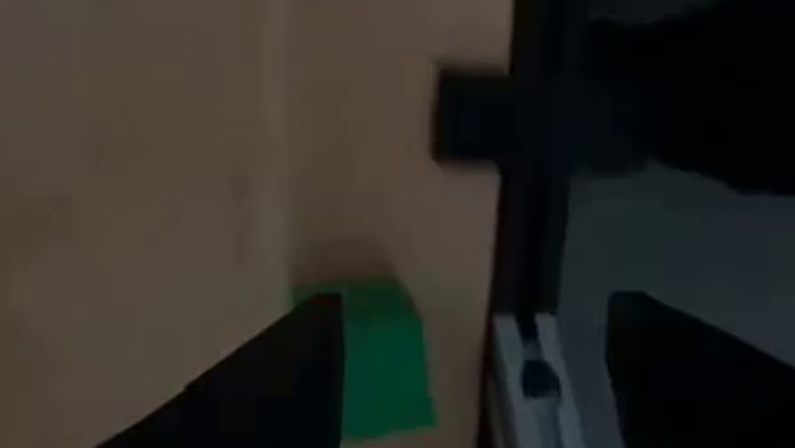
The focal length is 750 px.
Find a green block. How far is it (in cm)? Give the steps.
Pixel: (387, 356)
Endpoints: (351, 282), (386, 435)
Apparent size = √((386 - 351)² + (435 - 282)²) = 157 px
True size ≈ 4.0 cm
Depth = focal length · true size / apparent size = 750 · 4.0 / 157 = 19.1 cm
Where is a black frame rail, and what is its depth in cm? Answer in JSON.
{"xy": [525, 232], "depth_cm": 20.5}
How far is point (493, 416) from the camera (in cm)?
21.1
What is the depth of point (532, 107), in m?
0.194
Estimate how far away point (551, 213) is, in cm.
20.5
